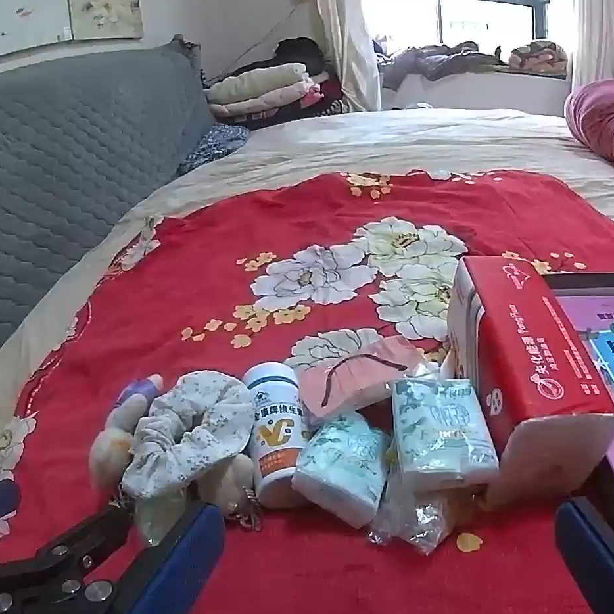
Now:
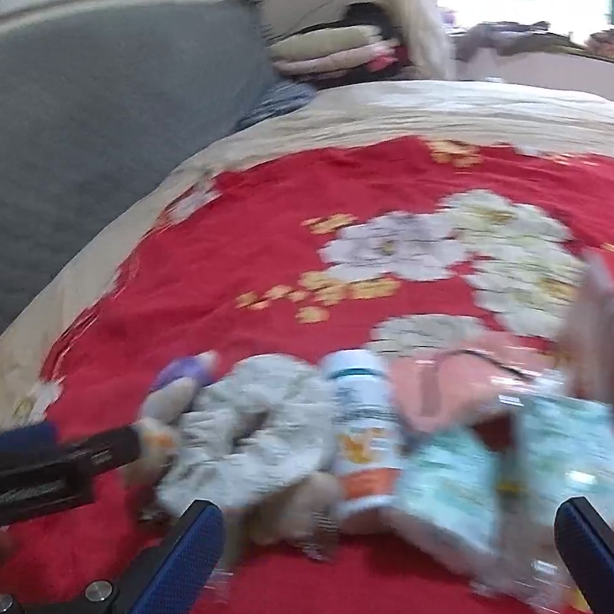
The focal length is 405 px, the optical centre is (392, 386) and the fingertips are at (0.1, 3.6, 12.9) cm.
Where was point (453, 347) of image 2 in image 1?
[354, 353]
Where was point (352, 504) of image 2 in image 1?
[267, 477]
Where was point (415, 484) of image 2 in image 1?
[313, 455]
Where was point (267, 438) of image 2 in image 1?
[201, 431]
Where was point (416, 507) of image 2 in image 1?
[311, 470]
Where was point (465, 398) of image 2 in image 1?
[356, 390]
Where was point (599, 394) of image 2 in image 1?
[466, 374]
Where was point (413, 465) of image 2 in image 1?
[312, 443]
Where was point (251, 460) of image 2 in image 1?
[189, 446]
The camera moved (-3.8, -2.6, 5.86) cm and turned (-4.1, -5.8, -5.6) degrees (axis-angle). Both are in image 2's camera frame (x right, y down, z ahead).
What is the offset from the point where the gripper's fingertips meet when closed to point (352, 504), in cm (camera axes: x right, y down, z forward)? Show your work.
In image 1: (267, 477)
Lens distortion: small
Without the rotation = (267, 477) rotated by (4.1, 5.8, 5.6) degrees = (305, 435)
Parallax in y = 435 - 504 = -69 px
Pixels from centre = 435 - 386 = 49 px
Depth = (focal length × move down - pixels from centre × move ahead) / parallax = (405 × (-2.6) - 49 × 5.86) / (-69) = (-1053 - 287.14) / (-69) = -1340.14 / (-69) = 19.4 cm
Right of the camera ≈ -2.0 cm
Down from the camera ≈ 5.9 cm
Offset = (right, down, depth) - fingertips = (-2.0, 5.9, 19.4) - (0.1, 3.6, 12.9) = (-2.1, 2.3, 6.5) cm
Would the fingertips close on that exact spot? no
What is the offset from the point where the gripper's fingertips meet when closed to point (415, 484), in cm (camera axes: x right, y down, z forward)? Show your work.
In image 1: (313, 455)
Lens distortion: small
Without the rotation = (313, 455) rotated by (4.1, 5.8, 5.6) degrees = (351, 419)
Parallax in y = 419 - 484 = -65 px
Pixels from centre = 419 - 386 = 33 px
Depth = (focal length × move down - pixels from centre × move ahead) / parallax = (405 × (-2.6) - 33 × 5.86) / (-65) = (-1053 - 193.38) / (-65) = -1246.38 / (-65) = 19.2 cm
Right of the camera = (x - centre x) × depth / focal length = (415 - 392) × 19.2 / 405 = 1.1 cm
Down from the camera = (y - centre y) × depth / focal length = (484 - 386) × 19.2 / 405 = 4.6 cm
Offset = (right, down, depth) - fingertips = (1.1, 4.6, 19.2) - (0.1, 3.6, 12.9) = (1.0, 1.0, 6.3) cm
Would the fingertips close on that exact spot? no
